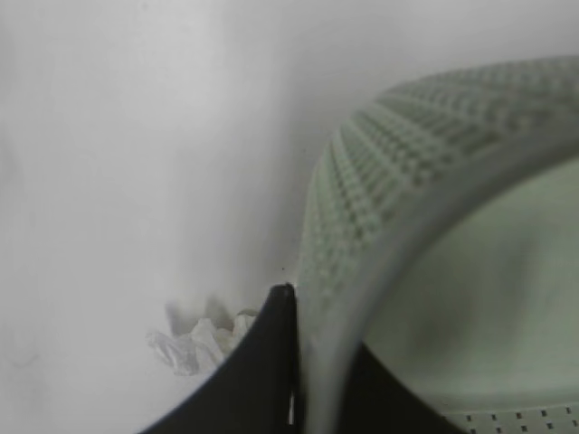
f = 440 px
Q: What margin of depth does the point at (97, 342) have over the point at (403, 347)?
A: Approximately 80 mm
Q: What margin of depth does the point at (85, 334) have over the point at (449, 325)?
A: Approximately 76 mm
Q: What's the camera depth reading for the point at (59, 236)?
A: Approximately 233 mm
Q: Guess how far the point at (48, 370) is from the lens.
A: Approximately 261 mm
